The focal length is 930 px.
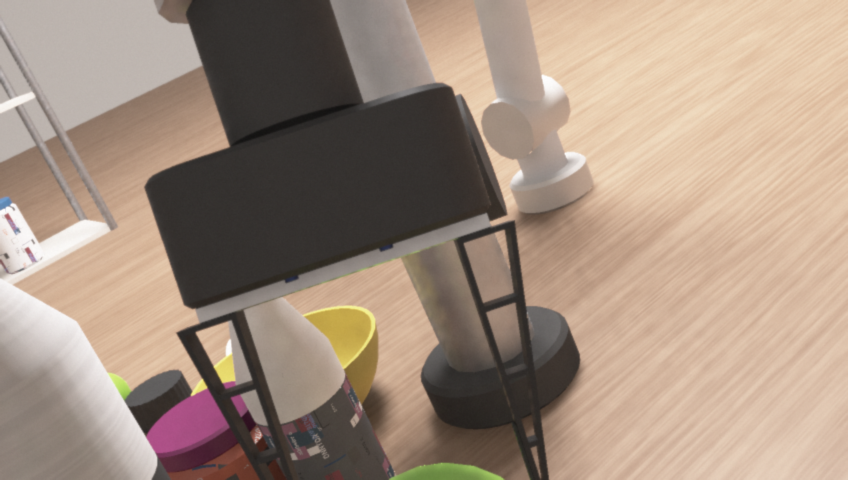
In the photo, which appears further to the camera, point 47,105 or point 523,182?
point 47,105

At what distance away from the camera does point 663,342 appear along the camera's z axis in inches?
26.30

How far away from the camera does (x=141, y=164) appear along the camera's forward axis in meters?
2.597

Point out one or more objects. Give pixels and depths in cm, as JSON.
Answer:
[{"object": "cap", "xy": [157, 397], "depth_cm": 87.5}]

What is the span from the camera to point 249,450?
13.13 inches

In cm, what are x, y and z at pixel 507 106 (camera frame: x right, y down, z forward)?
(8.6, -13.8, 95.7)

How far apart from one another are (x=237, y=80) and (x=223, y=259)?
61mm

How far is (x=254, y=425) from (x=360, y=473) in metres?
0.075

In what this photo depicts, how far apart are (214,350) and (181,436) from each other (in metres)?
0.461

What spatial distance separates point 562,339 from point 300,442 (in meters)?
0.219

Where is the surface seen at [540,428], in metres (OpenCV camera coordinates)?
(0.042, 0.069, 0.338)

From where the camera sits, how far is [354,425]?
0.545 metres

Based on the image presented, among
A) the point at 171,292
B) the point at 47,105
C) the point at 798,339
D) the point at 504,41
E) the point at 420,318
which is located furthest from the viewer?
the point at 47,105

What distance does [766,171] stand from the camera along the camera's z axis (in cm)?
86.6

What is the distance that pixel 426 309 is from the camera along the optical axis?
26.28 inches

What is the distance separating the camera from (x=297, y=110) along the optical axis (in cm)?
31.3

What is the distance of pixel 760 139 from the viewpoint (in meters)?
0.943

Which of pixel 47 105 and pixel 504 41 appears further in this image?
pixel 47 105
